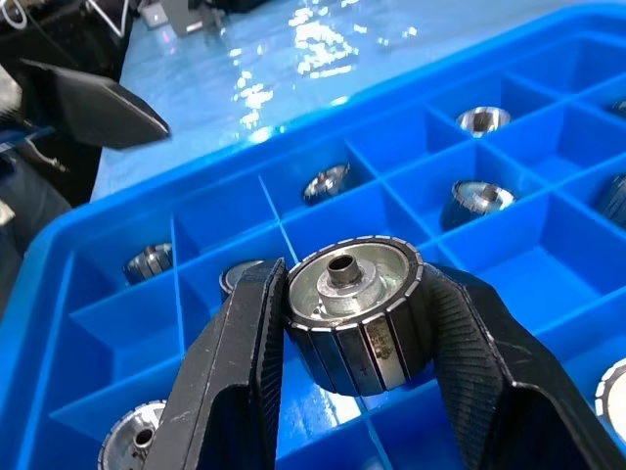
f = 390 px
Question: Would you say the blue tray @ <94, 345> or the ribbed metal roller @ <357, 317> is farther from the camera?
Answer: the blue tray

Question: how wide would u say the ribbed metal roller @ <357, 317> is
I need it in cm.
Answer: approx. 2.9 cm

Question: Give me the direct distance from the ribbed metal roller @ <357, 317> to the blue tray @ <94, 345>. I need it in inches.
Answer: approx. 6.2 in

